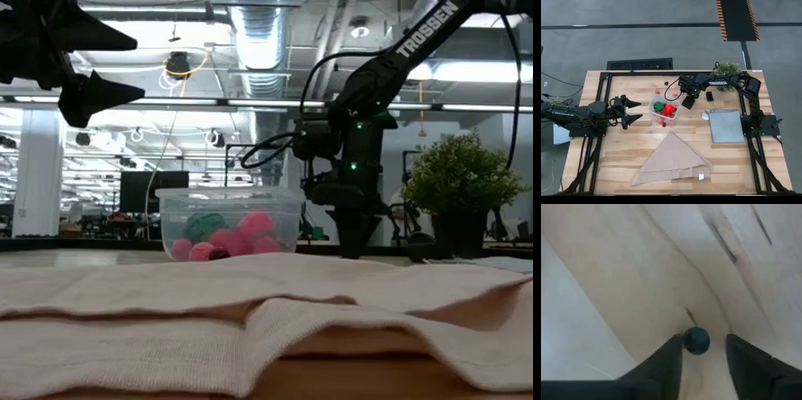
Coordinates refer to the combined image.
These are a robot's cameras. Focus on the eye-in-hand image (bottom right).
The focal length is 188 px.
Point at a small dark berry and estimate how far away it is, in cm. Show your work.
Position in the image: (697, 341)
Edges: (697, 327), (697, 354)
Span in pixels = 354 - 327 = 27 px
True span: about 1.5 cm
Depth = focal length * true span / span in pixels = 188 * 1.5 / 27 = 10.4 cm
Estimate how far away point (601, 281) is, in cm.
10.1
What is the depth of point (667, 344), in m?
0.09
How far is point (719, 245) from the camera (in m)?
0.10
